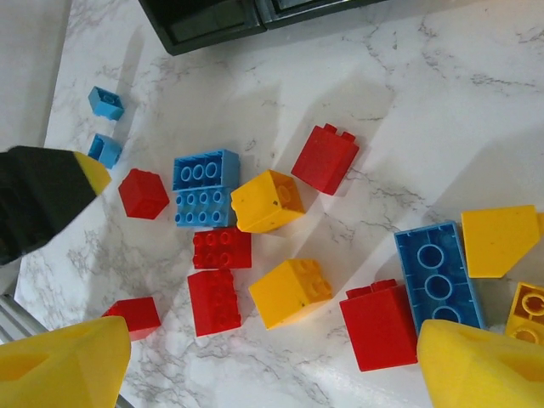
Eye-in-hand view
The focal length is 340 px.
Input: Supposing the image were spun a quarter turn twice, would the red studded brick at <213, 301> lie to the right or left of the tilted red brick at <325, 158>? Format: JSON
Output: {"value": "right"}
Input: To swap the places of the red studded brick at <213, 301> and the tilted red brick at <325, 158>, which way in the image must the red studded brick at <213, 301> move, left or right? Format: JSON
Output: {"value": "right"}
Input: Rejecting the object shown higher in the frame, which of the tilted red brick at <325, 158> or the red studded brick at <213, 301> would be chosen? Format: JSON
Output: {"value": "the red studded brick"}
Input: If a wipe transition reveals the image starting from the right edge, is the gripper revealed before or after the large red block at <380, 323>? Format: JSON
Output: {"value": "after"}
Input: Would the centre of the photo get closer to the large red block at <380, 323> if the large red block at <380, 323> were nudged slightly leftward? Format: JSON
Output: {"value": "yes"}
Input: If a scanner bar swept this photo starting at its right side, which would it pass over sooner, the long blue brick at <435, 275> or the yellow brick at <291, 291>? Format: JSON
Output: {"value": "the long blue brick"}
